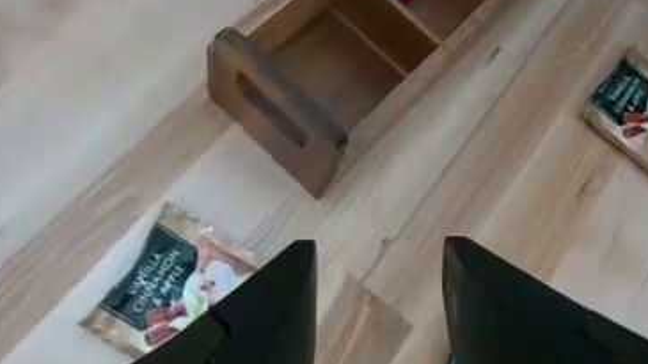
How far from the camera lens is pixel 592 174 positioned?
317mm

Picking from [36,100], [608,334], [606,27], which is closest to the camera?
[608,334]

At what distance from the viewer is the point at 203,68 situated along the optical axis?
0.972 ft

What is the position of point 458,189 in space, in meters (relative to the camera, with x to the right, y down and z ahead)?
(0.071, 0.004, 0.301)

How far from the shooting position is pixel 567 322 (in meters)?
0.071

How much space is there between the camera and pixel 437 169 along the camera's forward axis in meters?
0.302

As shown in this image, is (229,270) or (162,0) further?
(162,0)

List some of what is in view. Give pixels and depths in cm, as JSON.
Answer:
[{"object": "beige sachet", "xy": [167, 284], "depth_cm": 25.7}]

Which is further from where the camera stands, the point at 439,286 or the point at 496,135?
the point at 496,135

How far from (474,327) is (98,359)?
207 mm

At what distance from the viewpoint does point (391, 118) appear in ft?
0.851

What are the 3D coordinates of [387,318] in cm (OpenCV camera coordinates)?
(3.0, 6.5, 27.4)

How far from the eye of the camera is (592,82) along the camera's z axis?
0.337m

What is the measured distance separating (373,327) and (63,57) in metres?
0.201

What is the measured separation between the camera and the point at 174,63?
294mm

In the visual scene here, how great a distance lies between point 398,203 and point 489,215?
0.049 meters

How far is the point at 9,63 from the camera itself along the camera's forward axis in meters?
0.279

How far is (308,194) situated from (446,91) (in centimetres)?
10.0
